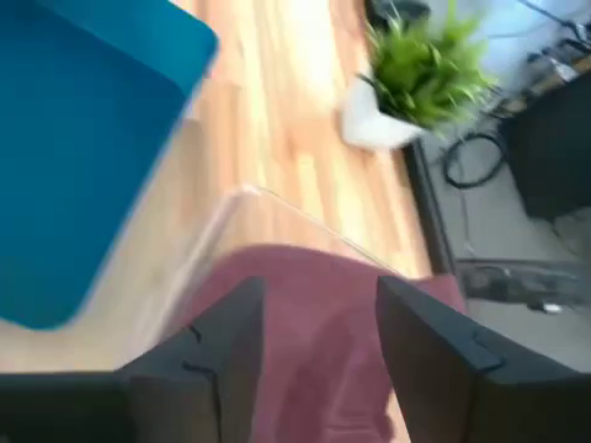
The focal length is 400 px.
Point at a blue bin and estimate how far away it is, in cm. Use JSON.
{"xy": [46, 84], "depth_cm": 31.0}
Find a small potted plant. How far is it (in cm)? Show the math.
Pixel: (420, 86)
Opposite edges: (346, 100), (481, 54)
Size in pixels = √((481 − 346)² + (100 − 54)²) = 143 px
True size ≈ 13.8 cm
Depth = focal length × true size ÷ size in pixels = 400 × 13.8 ÷ 143 = 38.6 cm
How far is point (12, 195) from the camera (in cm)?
27.2
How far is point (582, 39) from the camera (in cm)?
325.6
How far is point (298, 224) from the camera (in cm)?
38.1
